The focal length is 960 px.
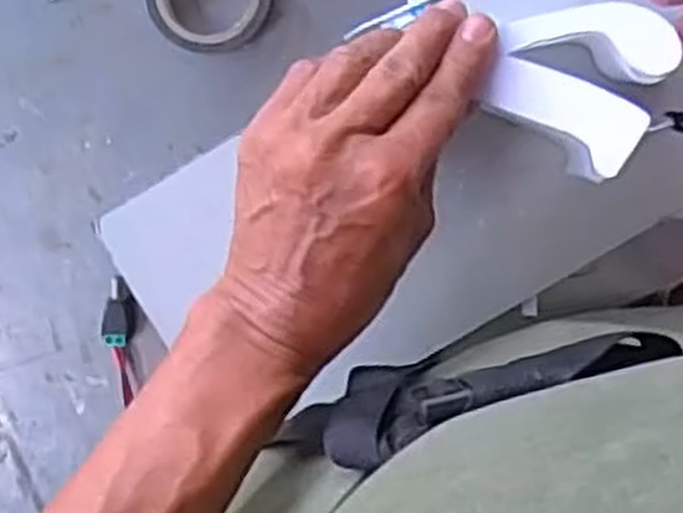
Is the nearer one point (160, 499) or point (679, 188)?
point (160, 499)

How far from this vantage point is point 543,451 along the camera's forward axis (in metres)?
0.27

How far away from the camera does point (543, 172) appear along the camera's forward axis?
0.46 metres

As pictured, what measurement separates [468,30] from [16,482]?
0.32m

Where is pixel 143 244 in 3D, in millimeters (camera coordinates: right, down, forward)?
(-96, -6, 462)

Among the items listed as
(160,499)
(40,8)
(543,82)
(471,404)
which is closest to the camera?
(471,404)

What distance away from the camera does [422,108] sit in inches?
14.66

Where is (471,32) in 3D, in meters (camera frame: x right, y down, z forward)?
(0.053, -0.091, 0.389)

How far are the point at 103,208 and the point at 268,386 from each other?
5.69 inches

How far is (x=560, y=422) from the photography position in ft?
0.93

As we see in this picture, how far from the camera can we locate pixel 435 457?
288 millimetres

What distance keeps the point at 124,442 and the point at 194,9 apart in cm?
20.4

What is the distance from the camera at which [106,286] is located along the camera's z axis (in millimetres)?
465

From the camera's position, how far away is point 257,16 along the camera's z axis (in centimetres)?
43.4

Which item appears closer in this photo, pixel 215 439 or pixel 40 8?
pixel 215 439

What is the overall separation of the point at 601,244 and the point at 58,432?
283 mm

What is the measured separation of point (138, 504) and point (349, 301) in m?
0.11

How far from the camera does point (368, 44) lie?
386mm

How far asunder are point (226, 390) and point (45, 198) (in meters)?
0.16

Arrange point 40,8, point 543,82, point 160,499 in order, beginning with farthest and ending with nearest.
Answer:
point 40,8 > point 543,82 > point 160,499

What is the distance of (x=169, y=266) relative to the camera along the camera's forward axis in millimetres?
463

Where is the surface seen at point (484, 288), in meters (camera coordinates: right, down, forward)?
(0.069, 0.015, 0.472)
